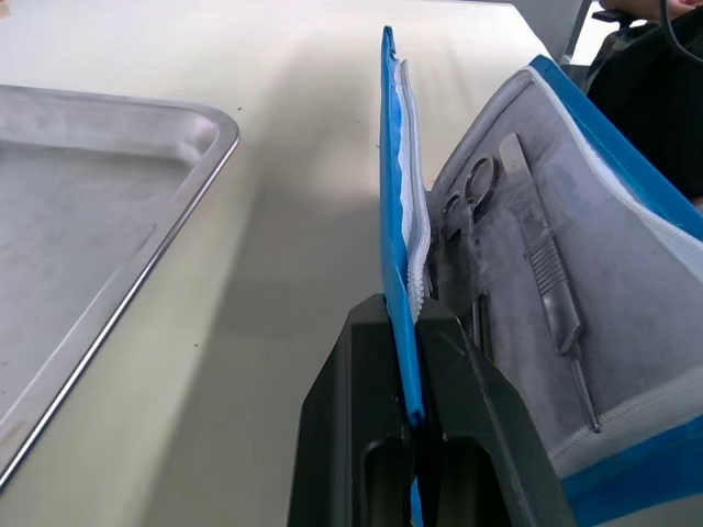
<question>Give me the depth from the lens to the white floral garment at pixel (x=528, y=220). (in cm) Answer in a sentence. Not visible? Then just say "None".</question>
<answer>None</answer>
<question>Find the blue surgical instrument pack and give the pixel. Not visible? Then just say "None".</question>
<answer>(x=528, y=275)</answer>
